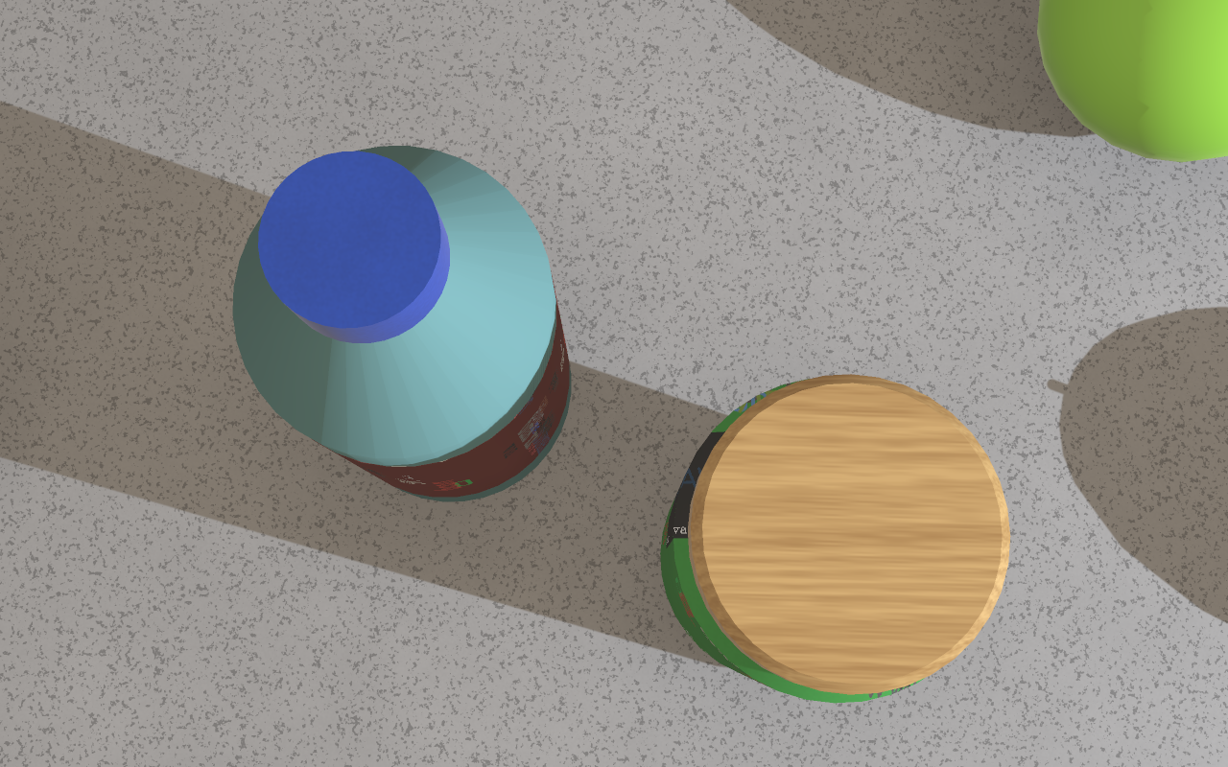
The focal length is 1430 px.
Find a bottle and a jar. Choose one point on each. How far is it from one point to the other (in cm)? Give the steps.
Bottle: at (406, 320), depth ≈ 23.8 cm
Jar: at (837, 539), depth ≈ 25.4 cm
Gap in the image plane ≈ 8.4 cm
Depth gap = 25.4 - 23.8 = 1.6 cm
Straight-line distance = √(gap in the image plane² + depth gap²) = √(8.4² + 1.6²) = 8.6 cm
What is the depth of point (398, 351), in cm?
25.1
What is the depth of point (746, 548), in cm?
25.4
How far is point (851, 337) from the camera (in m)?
0.380
